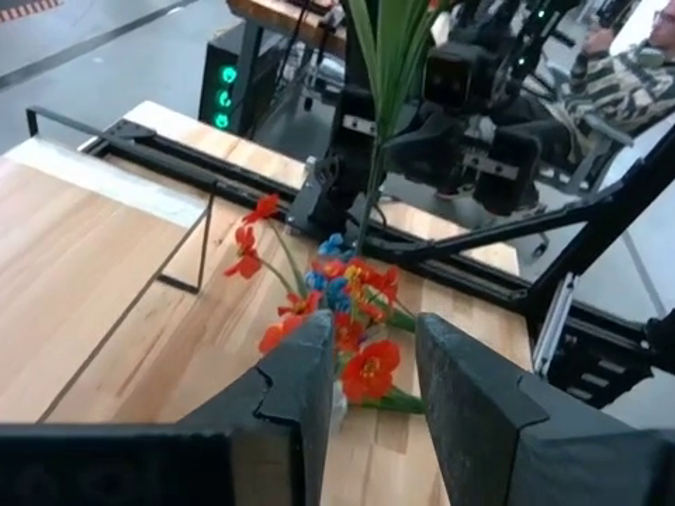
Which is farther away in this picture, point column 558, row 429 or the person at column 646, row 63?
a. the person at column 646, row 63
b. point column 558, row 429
a
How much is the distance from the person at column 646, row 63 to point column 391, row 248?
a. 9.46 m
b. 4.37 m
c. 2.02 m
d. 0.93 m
c
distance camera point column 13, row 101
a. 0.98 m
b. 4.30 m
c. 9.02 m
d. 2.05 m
d
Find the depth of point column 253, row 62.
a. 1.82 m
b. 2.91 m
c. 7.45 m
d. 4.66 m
a
